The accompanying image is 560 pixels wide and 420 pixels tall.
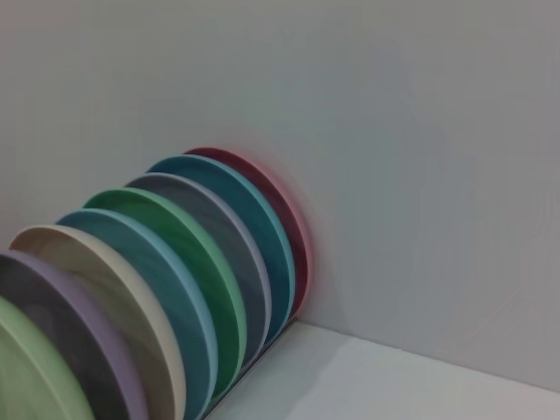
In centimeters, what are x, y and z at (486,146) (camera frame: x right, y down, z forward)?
(14.2, -4.4, 42.2)

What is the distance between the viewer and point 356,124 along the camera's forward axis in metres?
0.474

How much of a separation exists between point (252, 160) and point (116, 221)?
0.504 feet

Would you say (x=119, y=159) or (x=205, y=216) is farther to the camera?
(x=119, y=159)

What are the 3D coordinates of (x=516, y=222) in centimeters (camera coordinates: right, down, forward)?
(16.7, 0.9, 43.3)

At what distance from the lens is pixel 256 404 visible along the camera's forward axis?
521 millimetres

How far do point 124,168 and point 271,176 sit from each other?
0.214m

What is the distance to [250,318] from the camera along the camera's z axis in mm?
492

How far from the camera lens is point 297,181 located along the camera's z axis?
537 mm

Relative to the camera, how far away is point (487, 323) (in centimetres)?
48.5

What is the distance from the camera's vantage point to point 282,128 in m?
0.520

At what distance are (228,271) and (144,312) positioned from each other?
82mm

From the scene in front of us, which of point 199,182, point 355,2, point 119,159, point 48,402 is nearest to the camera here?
point 48,402

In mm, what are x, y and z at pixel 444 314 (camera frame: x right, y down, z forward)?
(136, 87, 507)

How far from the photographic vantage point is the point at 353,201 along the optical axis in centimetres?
51.0

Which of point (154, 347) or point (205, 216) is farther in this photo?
point (205, 216)

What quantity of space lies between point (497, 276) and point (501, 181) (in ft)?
0.258

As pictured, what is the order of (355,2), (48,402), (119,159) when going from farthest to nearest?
(119,159) → (355,2) → (48,402)

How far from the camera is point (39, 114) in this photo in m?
0.733

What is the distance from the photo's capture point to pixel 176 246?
46.3 cm

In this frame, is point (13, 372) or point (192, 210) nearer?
point (13, 372)

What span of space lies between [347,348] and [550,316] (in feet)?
0.616

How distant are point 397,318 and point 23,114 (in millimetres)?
518
